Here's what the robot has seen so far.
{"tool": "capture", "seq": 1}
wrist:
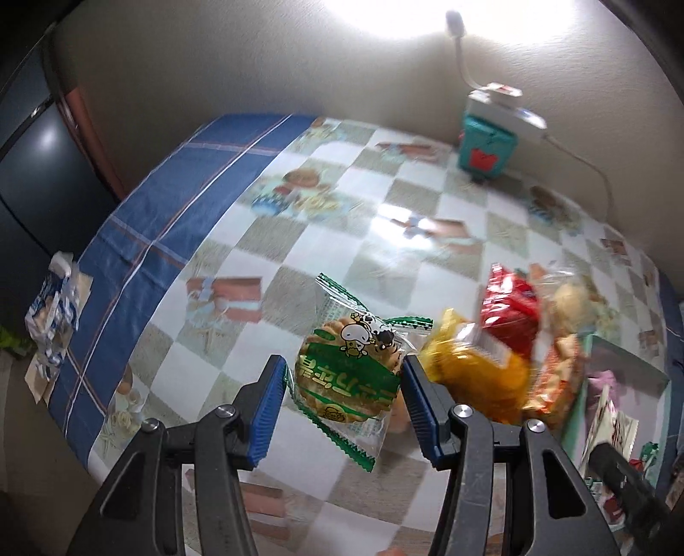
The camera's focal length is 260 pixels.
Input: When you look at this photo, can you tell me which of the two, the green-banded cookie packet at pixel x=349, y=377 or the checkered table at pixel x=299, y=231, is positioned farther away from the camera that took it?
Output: Measured from the camera, the farther of the green-banded cookie packet at pixel x=349, y=377 and the checkered table at pixel x=299, y=231 is the checkered table.
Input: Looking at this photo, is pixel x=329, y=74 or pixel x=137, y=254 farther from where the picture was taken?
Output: Measured from the camera, the farther of pixel x=329, y=74 and pixel x=137, y=254 is pixel x=329, y=74.
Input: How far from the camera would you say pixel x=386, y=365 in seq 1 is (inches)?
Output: The estimated depth of pixel x=386, y=365 in seq 1 from the camera is 4.3 inches.
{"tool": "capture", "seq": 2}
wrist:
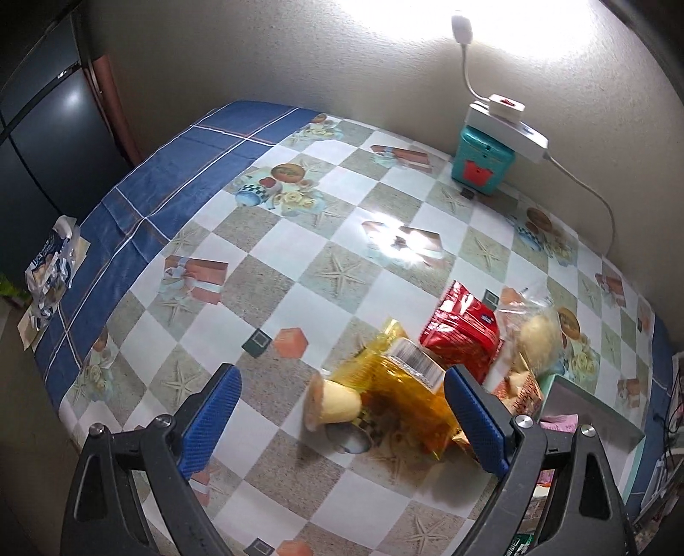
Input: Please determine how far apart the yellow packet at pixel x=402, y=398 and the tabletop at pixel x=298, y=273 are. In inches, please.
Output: A straight line from the yellow packet at pixel x=402, y=398 to the tabletop at pixel x=298, y=273 would be 6.2 inches long.
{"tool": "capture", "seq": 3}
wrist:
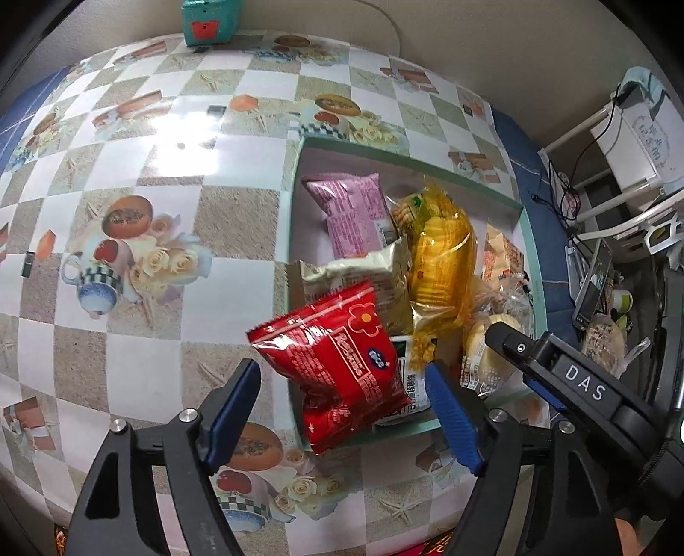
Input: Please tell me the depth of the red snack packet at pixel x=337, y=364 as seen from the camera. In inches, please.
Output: The depth of the red snack packet at pixel x=337, y=364 is 5.1 inches.
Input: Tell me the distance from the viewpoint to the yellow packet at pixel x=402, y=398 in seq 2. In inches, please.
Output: The distance between the lens and the yellow packet at pixel x=402, y=398 in seq 2 is 7.2 inches.
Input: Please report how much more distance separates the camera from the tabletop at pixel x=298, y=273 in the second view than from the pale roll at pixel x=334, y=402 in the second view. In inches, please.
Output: The depth of the tabletop at pixel x=298, y=273 in the second view exceeds that of the pale roll at pixel x=334, y=402 in the second view by 3.5 inches.
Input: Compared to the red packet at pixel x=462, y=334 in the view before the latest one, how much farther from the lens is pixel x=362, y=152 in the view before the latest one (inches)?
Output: The depth of pixel x=362, y=152 in the view before the latest one exceeds that of the red packet at pixel x=462, y=334 in the view before the latest one by 6.7 inches.
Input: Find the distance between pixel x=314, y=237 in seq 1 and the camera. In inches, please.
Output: The depth at pixel x=314, y=237 in seq 1 is 11.2 inches.
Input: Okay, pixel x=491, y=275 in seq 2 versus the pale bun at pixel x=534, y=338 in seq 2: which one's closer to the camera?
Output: Of pixel x=491, y=275 in seq 2 and the pale bun at pixel x=534, y=338 in seq 2, the one in front from the camera's view is the pale bun at pixel x=534, y=338 in seq 2.
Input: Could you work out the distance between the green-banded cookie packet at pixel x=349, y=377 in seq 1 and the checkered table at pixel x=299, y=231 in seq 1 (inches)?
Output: The direct distance between the green-banded cookie packet at pixel x=349, y=377 in seq 1 and the checkered table at pixel x=299, y=231 in seq 1 works out to 8.5 inches.
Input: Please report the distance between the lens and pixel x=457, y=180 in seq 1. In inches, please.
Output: Pixel x=457, y=180 in seq 1 sits 13.1 inches from the camera.
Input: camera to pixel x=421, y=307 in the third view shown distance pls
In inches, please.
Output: The z-distance from the camera to pixel x=421, y=307 in the third view shown is 6.9 inches.
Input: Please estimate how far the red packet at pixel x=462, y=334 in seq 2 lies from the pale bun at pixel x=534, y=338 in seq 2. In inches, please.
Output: A string stretched from the red packet at pixel x=462, y=334 in seq 2 to the pale bun at pixel x=534, y=338 in seq 2 would measure 3.4 inches.
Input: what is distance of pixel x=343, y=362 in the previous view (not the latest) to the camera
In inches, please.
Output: The depth at pixel x=343, y=362 in the previous view (not the latest) is 9.0 inches.
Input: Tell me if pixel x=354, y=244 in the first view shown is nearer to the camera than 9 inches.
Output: No
